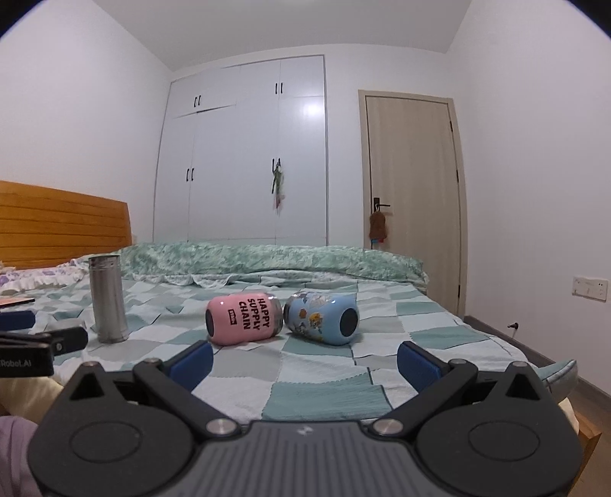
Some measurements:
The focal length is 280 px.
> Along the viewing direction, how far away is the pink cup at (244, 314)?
0.4 meters
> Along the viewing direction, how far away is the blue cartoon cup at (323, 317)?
0.4 meters
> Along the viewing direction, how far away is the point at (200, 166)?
2.4 meters
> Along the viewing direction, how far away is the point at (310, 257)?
1.2 meters
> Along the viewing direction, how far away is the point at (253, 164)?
2.3 meters
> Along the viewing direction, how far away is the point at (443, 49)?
1.9 meters
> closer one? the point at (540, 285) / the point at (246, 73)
The point at (540, 285)
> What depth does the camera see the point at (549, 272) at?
1.1 meters
